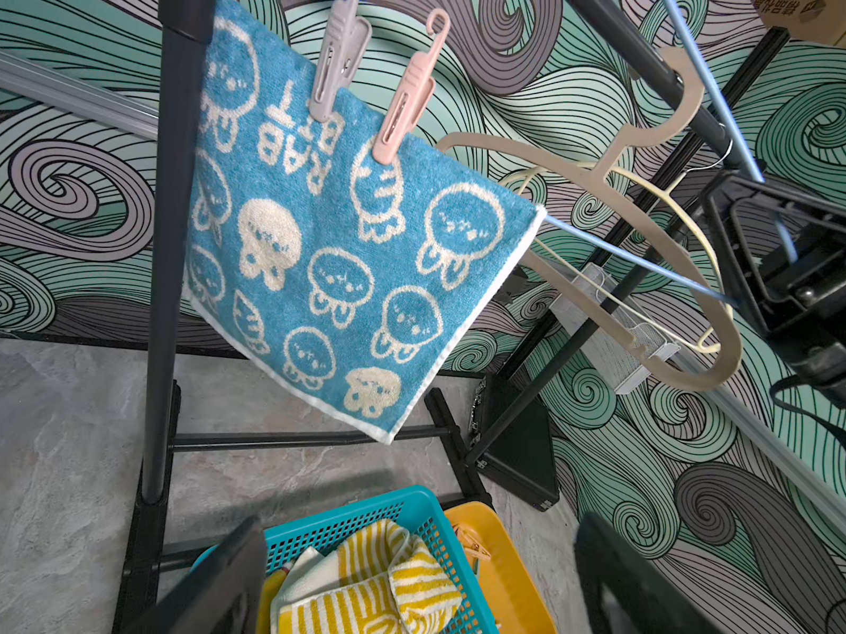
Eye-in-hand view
How big is the sideways gap from the hand to the striped towel at pixel (394, 593), and which way, in cm? Return JSON. Positive means left.
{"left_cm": 3.2}
what's the forward distance to the teal-blue bunny towel at pixel (348, 262) from the fingertips along the tool axis
Give it in cm. Return JSON.
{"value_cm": 21.4}
Would moving the gripper 7.5 cm in its pointing direction leave it still before the striped towel at pixel (394, 593)? Return JSON.
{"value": true}
The teal-blue bunny towel at pixel (348, 262) is on the left or the right of the end effector? Return JSON.
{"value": "left"}
